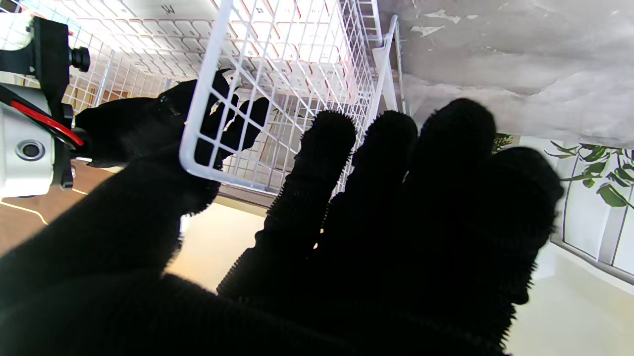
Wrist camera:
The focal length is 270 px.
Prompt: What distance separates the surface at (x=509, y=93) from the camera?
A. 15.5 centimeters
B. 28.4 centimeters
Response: B

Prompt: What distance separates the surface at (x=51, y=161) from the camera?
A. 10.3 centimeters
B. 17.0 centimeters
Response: B

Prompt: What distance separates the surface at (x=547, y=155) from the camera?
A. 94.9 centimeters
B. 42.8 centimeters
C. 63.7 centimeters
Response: B

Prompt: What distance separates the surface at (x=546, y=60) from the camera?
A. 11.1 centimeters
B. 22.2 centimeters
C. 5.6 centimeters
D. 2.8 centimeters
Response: B

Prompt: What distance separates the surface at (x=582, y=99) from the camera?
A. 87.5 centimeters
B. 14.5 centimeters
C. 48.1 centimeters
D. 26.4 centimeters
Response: D

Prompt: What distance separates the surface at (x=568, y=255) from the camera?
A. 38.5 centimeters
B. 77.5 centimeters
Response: A

